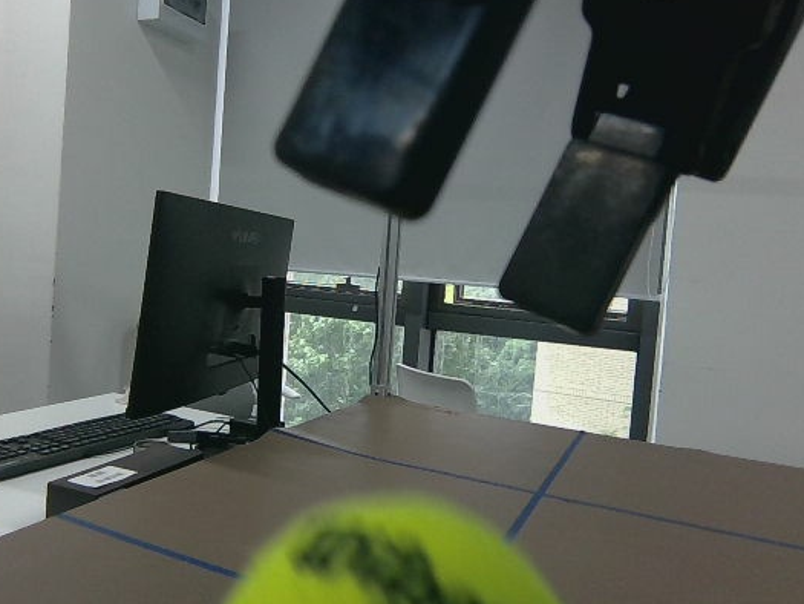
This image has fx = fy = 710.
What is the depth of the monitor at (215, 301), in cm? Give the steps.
Actual size ~ 30.8 cm
Edge pixels: (205, 397), (227, 206)
Size in pixels = sqrt((227 - 205)**2 + (397 - 206)**2) = 192 px
Depth = focal length * actual size / size in pixels = 710 * 30.8 / 192 = 113.9 cm
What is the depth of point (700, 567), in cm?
69.8
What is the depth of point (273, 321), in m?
1.188
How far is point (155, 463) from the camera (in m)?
1.008
